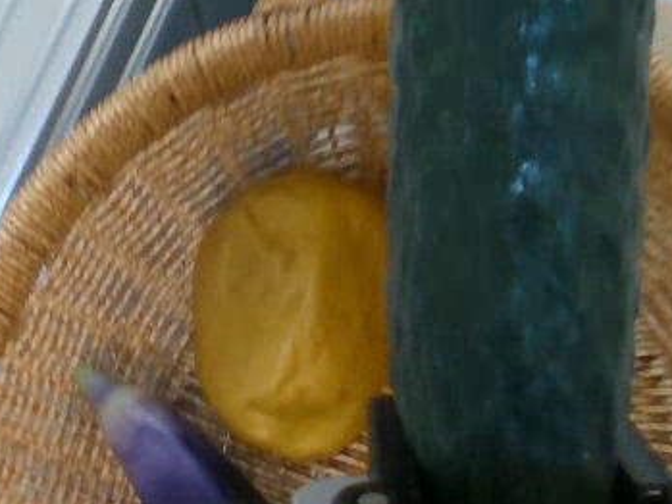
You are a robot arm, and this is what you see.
Input: Which is the more distant of the spot at pixel (x=126, y=258) and the cucumber at (x=520, y=185)?
Output: spot at pixel (x=126, y=258)
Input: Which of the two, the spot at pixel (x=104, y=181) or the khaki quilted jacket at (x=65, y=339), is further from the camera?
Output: Can't see any khaki quilted jacket.
